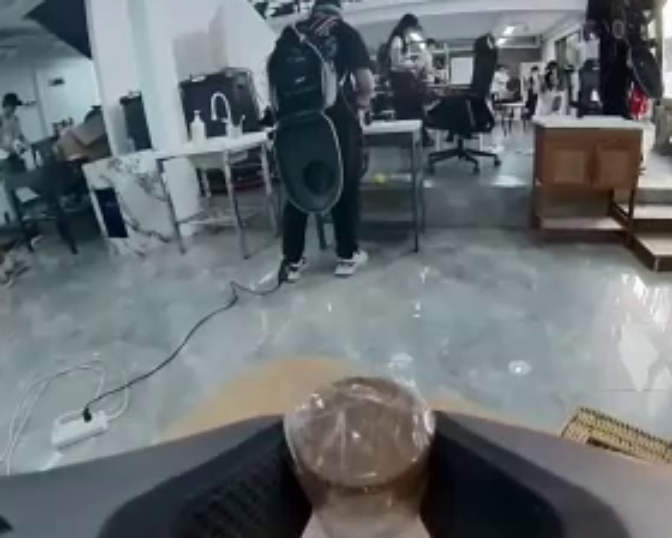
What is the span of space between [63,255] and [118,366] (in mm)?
2425

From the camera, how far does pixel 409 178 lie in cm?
238.0

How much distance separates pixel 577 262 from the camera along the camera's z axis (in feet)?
6.252

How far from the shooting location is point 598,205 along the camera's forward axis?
2180mm

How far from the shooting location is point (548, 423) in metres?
1.036

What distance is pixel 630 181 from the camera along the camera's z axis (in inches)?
68.93

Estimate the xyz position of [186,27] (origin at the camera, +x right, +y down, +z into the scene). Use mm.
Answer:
(-1638, -2524, 3285)

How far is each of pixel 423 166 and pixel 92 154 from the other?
3.328 metres

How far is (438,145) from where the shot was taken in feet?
10.980

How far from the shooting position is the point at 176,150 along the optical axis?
2.555 metres

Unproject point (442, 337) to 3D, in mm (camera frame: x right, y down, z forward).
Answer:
(463, 304, 1542)

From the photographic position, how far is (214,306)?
6.698 ft

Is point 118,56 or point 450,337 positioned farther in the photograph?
point 118,56

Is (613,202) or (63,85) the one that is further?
(63,85)

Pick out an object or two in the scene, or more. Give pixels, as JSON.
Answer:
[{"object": "small container", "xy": [358, 459]}]

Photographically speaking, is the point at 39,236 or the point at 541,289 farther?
the point at 39,236

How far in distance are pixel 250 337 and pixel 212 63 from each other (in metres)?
3.437

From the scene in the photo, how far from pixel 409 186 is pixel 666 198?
6.295 feet
